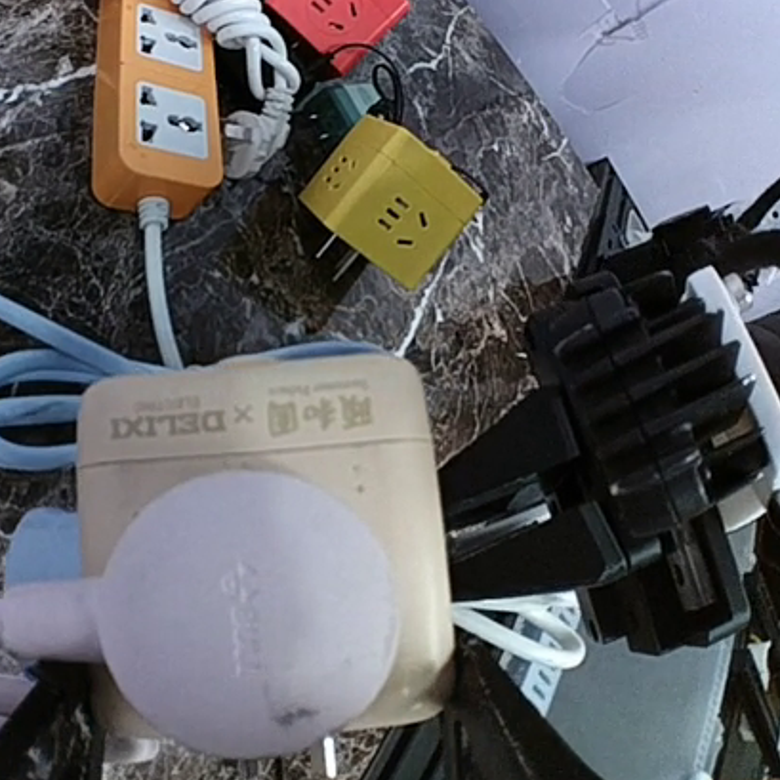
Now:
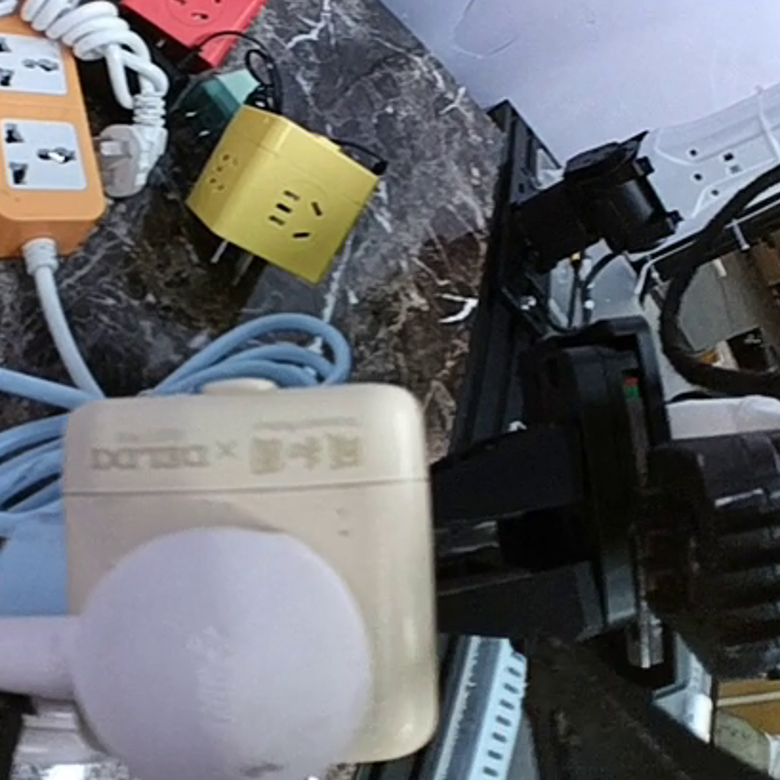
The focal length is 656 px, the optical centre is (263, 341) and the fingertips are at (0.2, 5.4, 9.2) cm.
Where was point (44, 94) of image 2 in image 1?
[181, 67]
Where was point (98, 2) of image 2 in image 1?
out of view
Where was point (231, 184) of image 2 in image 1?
[347, 183]
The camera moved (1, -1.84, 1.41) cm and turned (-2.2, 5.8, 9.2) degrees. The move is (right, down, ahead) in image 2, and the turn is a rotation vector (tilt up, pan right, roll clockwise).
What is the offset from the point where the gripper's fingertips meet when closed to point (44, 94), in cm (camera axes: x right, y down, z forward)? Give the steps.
Match in image 1: (181, 67)
Lens distortion: too large to triangulate
Depth: about 25.5 cm
Right of the camera: about -9.3 cm
Down from the camera: about -10.5 cm
Offset = (right, down, depth) - fingertips = (-9.3, -10.5, 25.5) - (0.2, 5.4, 9.2) = (-9.5, -15.9, 16.3) cm
Would closing now pinch that exact spot? no
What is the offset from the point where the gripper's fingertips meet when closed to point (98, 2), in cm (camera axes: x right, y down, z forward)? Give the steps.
Match in image 1: out of view, so can't triangulate
Depth: about 25.2 cm
Right of the camera: about -7.2 cm
Down from the camera: about -14.7 cm
Offset = (right, down, depth) - fingertips = (-7.2, -14.7, 25.2) - (0.2, 5.4, 9.2) = (-7.4, -20.1, 16.0) cm
Would closing now pinch that exact spot? no
